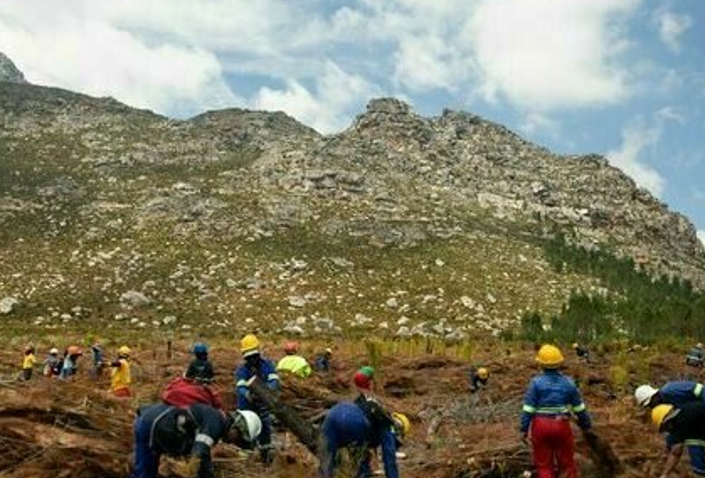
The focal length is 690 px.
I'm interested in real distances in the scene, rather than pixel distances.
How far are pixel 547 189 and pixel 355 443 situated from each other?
74.9 metres

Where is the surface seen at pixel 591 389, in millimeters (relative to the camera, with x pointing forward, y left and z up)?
(20350, -7030, -4423)

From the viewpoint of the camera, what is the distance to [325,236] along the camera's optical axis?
2207 inches

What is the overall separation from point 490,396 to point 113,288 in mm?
32031

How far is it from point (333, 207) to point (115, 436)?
53054mm

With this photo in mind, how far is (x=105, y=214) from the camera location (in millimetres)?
54543

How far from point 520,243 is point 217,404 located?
54.9 metres

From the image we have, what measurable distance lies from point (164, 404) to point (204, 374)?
15.0ft

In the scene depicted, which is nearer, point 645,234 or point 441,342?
point 441,342

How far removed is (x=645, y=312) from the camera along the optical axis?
151ft

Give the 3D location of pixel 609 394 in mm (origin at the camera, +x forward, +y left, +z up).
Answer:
(19656, -7319, -4418)

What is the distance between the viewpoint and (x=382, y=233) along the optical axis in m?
57.3

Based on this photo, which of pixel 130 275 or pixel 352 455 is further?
pixel 130 275

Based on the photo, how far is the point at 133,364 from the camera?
23.0 meters

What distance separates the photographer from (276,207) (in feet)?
196

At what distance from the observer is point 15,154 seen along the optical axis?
63971 mm

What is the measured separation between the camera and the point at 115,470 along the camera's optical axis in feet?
25.3

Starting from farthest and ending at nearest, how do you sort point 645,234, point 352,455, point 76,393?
point 645,234, point 76,393, point 352,455

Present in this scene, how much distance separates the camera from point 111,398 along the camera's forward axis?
10041 mm

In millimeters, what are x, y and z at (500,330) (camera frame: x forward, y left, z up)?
(43452, -9300, -5743)

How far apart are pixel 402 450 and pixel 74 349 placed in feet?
34.9

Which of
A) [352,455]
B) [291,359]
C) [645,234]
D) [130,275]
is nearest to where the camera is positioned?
[352,455]

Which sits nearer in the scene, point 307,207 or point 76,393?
point 76,393
